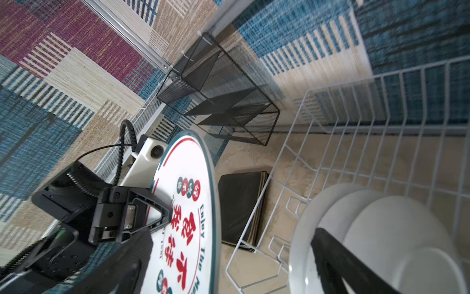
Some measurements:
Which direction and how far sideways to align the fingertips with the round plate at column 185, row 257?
Left 4 centimetres

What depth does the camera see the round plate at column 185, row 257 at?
About 14 centimetres

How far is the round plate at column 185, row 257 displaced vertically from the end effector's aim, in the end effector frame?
Down 6 centimetres

